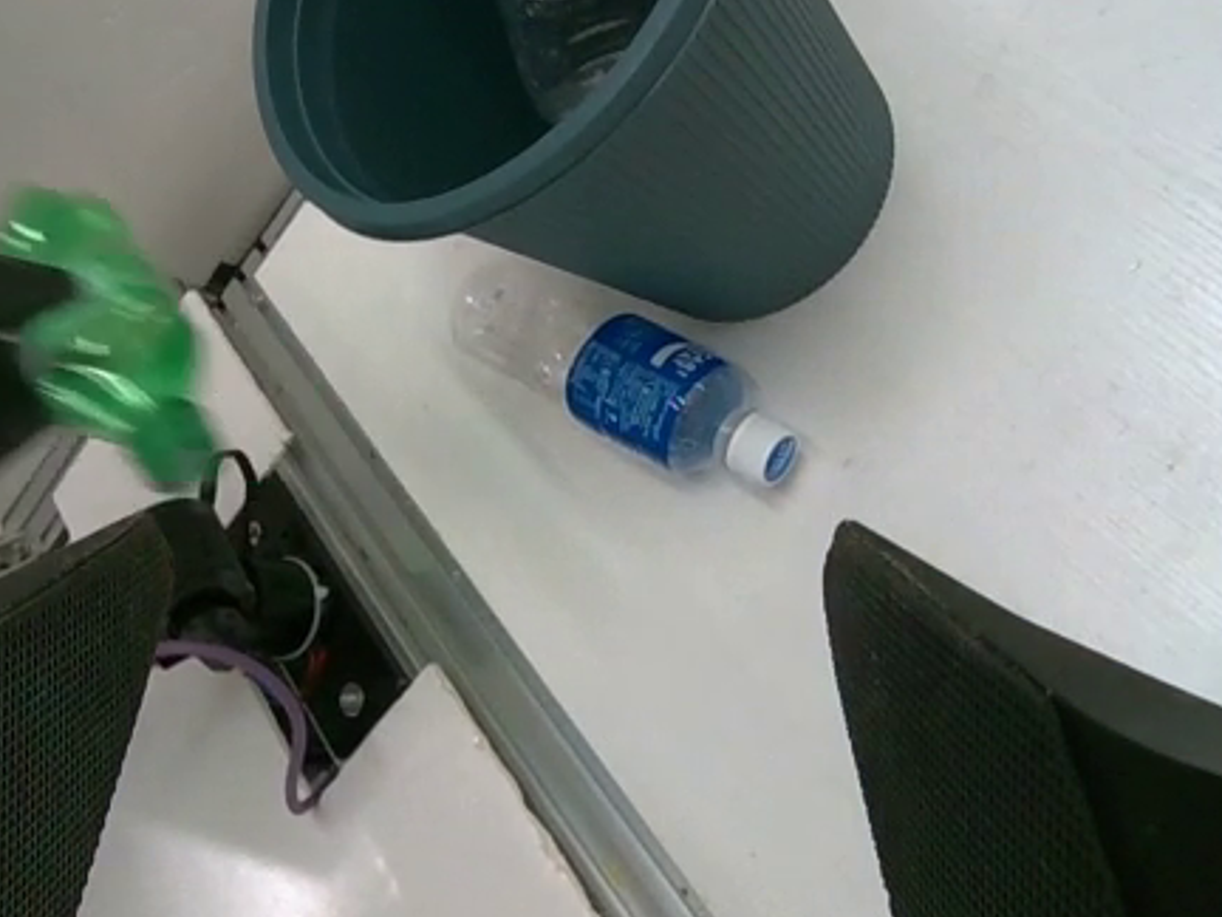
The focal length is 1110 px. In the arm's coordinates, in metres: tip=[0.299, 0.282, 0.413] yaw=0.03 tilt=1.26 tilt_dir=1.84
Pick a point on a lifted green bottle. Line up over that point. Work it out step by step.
Lifted green bottle: at (89, 349)
Going straight down, the gripper lands at: (1084, 679)
Gap right in the image ≈ -0.272 m
Gap up in the image ≈ 0.111 m
Image right, in the arm's axes = (cos(yaw), sin(yaw)) = (cos(0.03), sin(0.03)) = (1.000, 0.030)
Image up, in the arm's axes = (-sin(yaw), cos(yaw)) = (-0.030, 1.000)
Move = gap right × image right + gap up × image up = -0.272 × (1.000, 0.030) + 0.111 × (-0.030, 1.000) = (-0.275, 0.103) m
Target = tip + move = (0.299, 0.282) + (-0.275, 0.103) = (0.024, 0.385) m
Distance to move = √((-0.275)² + 0.103²) = 0.294 m
Lined up before moving (within 0.02 m)? 0.294 ≥ 0.02, so no
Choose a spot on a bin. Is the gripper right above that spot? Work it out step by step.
Bin: at (767, 137)
Going straight down, the gripper lands at: (1084, 679)
Gap right in the image ≈ -0.063 m
Gap up in the image ≈ 0.202 m
Image right, in the arm's axes = (cos(yaw), sin(yaw)) = (cos(0.03), sin(0.03)) = (1.000, 0.030)
Image up, in the arm's axes = (-sin(yaw), cos(yaw)) = (-0.030, 1.000)
Move = gap right × image right + gap up × image up = -0.063 × (1.000, 0.030) + 0.202 × (-0.030, 1.000) = (-0.069, 0.200) m
Target = tip + move = (0.299, 0.282) + (-0.069, 0.200) = (0.230, 0.482) m
Distance to move = √((-0.069)² + 0.200²) = 0.212 m
Lined up (within 0.02 m)? 0.212 ≥ 0.02, so no
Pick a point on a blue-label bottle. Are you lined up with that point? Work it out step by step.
Blue-label bottle: at (640, 391)
Going straight down, the gripper lands at: (1084, 679)
Gap right in the image ≈ -0.174 m
Gap up in the image ≈ 0.139 m
Image right, in the arm's axes = (cos(yaw), sin(yaw)) = (cos(0.03), sin(0.03)) = (1.000, 0.030)
Image up, in the arm's axes = (-sin(yaw), cos(yaw)) = (-0.030, 1.000)
Move = gap right × image right + gap up × image up = -0.174 × (1.000, 0.030) + 0.139 × (-0.030, 1.000) = (-0.178, 0.134) m
Target = tip + move = (0.299, 0.282) + (-0.178, 0.134) = (0.121, 0.416) m
Distance to move = √((-0.178)² + 0.134²) = 0.223 m
Lined up (within 0.02 m)? 0.223 ≥ 0.02, so no
